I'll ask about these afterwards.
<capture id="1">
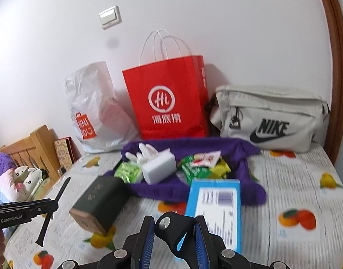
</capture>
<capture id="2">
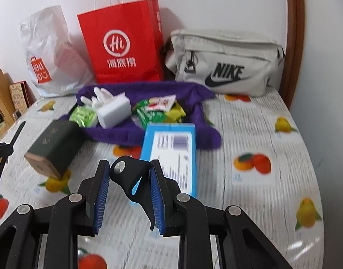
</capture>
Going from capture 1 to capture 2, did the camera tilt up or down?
down
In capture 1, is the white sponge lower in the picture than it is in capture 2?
yes
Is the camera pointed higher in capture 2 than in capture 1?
no
